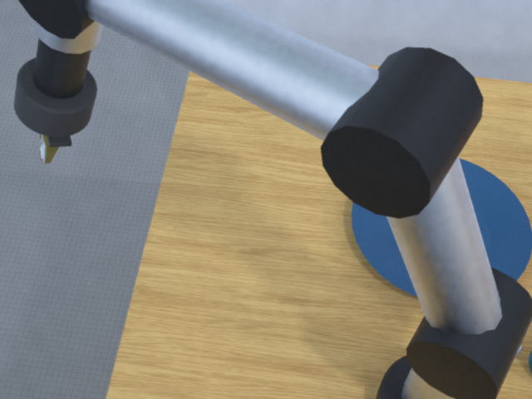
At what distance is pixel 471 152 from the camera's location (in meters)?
1.01

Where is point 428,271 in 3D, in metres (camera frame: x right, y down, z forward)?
(0.122, 0.054, 0.555)

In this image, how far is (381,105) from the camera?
47.2 centimetres

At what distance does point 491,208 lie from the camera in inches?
37.09

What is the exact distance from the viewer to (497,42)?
136.6cm

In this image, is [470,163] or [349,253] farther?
[470,163]

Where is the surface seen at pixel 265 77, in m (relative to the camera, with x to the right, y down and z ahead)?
(0.000, -0.088, 0.531)

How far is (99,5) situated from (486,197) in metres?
0.56

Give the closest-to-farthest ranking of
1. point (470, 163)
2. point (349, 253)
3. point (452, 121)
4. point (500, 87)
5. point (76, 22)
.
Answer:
point (452, 121)
point (76, 22)
point (349, 253)
point (470, 163)
point (500, 87)

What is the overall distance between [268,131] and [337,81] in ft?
1.68

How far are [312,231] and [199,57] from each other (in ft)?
1.32

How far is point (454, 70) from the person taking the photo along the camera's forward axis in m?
0.49

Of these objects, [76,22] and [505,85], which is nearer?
[76,22]

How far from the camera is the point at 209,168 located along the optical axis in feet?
3.20

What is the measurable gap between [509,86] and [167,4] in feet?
2.20

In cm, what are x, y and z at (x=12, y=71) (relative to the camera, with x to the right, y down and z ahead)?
(-71.8, -36.3, 208.4)

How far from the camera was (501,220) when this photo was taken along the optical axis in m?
0.93

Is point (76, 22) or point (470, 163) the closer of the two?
point (76, 22)

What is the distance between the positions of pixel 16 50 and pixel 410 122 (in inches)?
74.69

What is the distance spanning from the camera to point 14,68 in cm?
209.0

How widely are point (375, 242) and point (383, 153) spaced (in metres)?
0.45

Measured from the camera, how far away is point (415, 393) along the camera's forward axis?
71.8cm

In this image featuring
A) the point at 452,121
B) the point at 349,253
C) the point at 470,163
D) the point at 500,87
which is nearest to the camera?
the point at 452,121
